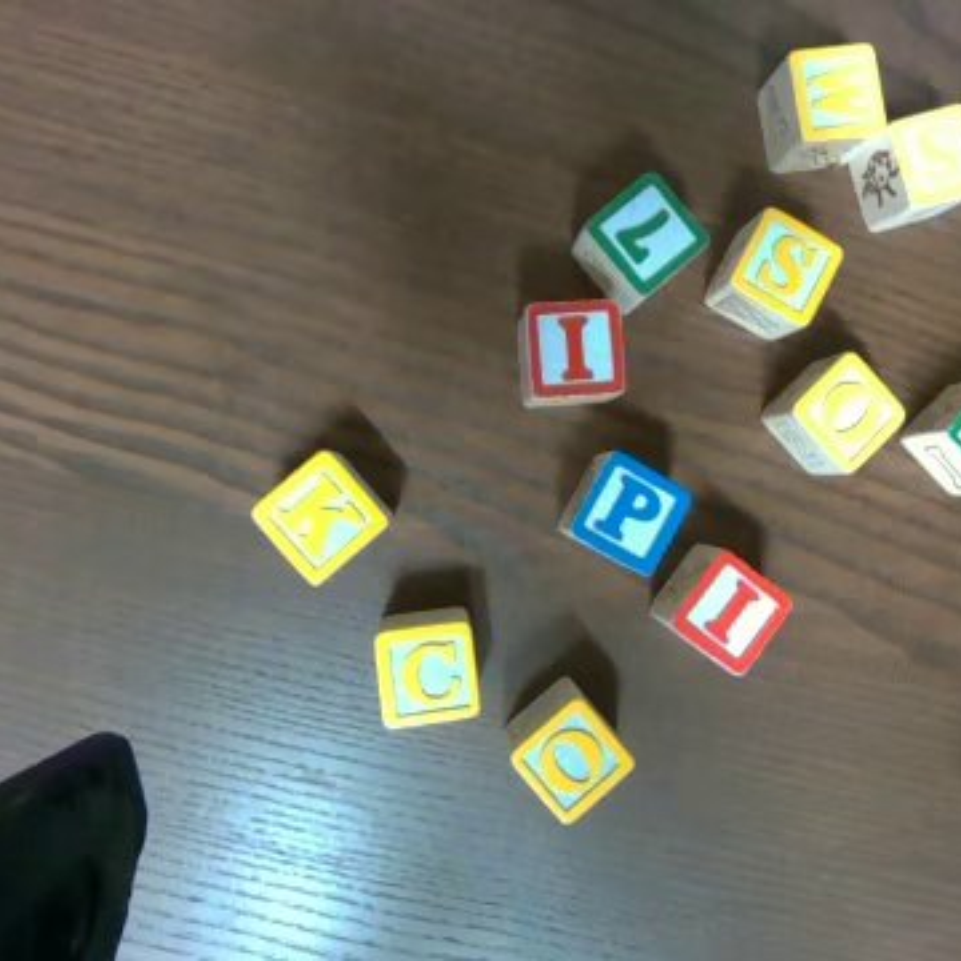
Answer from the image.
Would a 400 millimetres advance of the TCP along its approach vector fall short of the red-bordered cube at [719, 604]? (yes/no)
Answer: No.
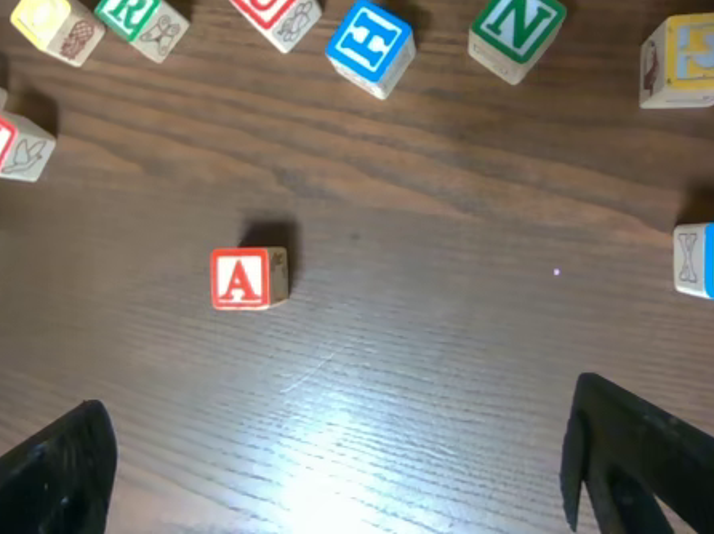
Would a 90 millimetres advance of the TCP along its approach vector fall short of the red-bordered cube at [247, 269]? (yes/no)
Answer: Yes.
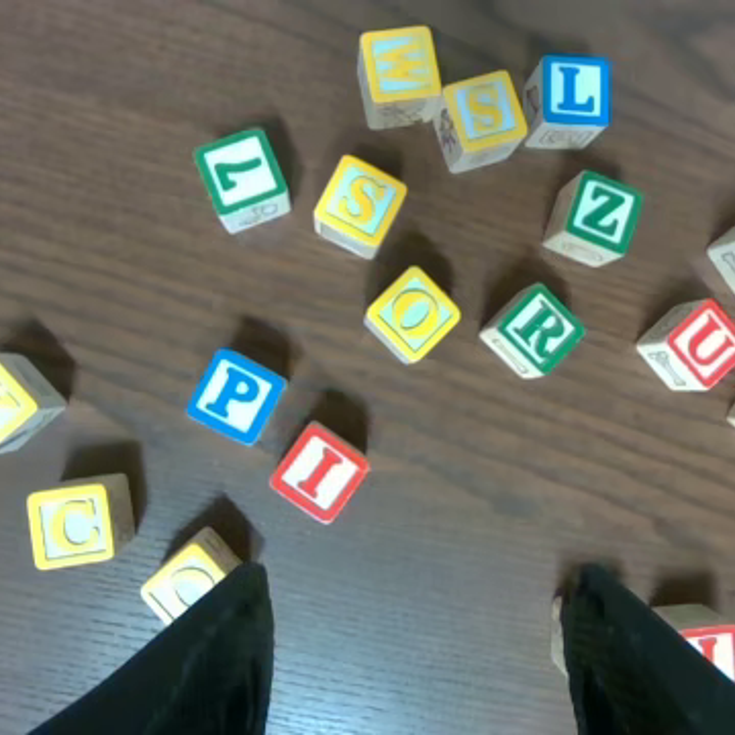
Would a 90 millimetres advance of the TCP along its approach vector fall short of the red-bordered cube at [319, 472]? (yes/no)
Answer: Yes.
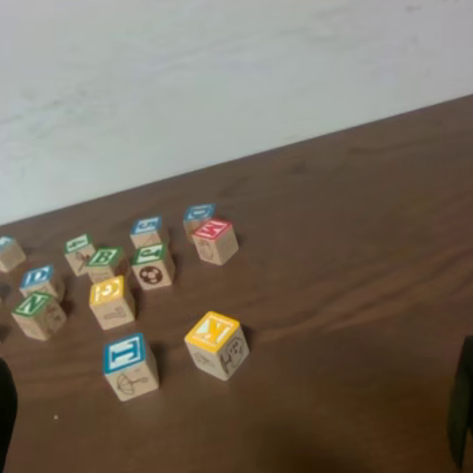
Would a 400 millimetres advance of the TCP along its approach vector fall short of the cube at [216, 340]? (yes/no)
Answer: No.
